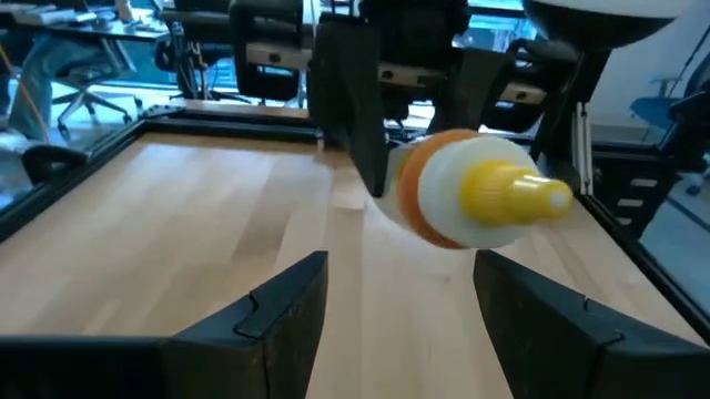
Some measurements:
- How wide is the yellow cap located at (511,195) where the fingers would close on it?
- 0.5 inches
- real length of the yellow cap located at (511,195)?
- 0.9 inches
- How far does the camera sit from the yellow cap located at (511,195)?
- 2.7 inches
